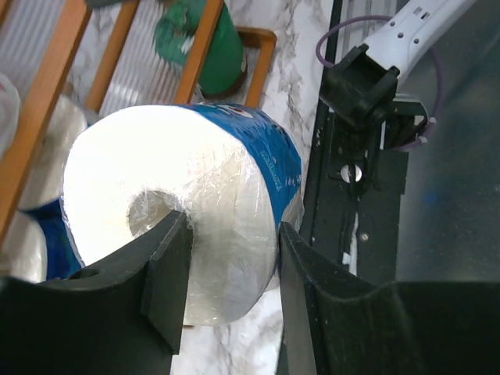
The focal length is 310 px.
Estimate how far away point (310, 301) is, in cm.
5.6
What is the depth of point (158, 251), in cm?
8.9
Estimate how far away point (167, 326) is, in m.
0.084
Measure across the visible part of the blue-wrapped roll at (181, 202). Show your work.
Actual size ≈ 10.2 cm
Edges: (67, 162), (277, 236)
Size in the image = √((277 - 67)² + (236 - 162)²) = 223 px
